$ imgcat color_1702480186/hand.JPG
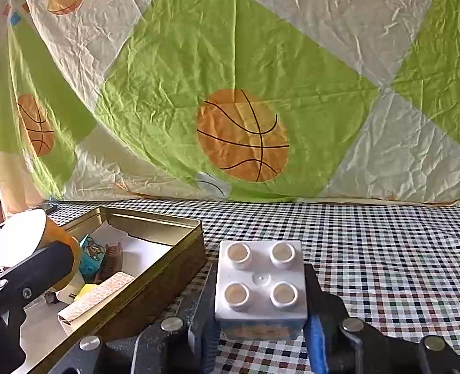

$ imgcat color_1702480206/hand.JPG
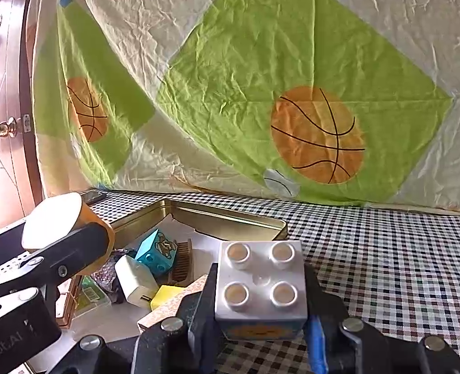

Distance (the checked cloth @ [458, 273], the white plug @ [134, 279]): 0.361 metres
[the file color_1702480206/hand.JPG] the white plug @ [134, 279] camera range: 0.228 metres
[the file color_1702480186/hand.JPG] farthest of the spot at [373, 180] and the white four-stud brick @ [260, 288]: the spot at [373, 180]
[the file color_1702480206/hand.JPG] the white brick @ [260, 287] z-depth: 0.091 metres
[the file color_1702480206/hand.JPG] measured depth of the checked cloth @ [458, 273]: 0.237 metres
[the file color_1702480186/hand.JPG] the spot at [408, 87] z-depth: 0.366 metres
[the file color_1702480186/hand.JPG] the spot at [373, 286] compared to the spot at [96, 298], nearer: the spot at [96, 298]
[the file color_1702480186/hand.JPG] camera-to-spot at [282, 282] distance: 0.087 metres
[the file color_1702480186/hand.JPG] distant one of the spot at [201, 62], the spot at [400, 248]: the spot at [201, 62]
